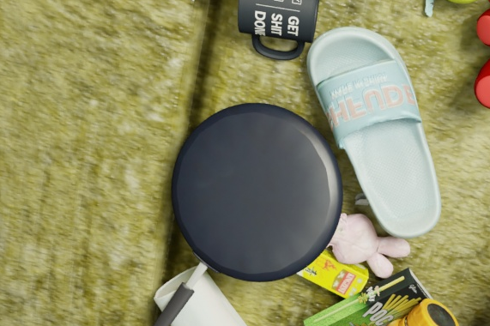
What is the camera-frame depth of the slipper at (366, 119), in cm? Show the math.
Opposite edges: (337, 28), (424, 234)
True size across the view ~ 24.3 cm
Size in the image = sqrt((424 - 337)**2 + (234 - 28)**2) = 224 px
Focal length ~ 790 px
Depth = focal length * true size / size in the image = 790 * 24.3 / 224 = 85.7 cm
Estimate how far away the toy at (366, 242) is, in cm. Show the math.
Opposite edges: (337, 226), (408, 255)
True size across the view ~ 9.3 cm
Size in the image = sqrt((408 - 337)**2 + (255 - 226)**2) = 77 px
Depth = focal length * true size / size in the image = 790 * 9.3 / 77 = 95.4 cm
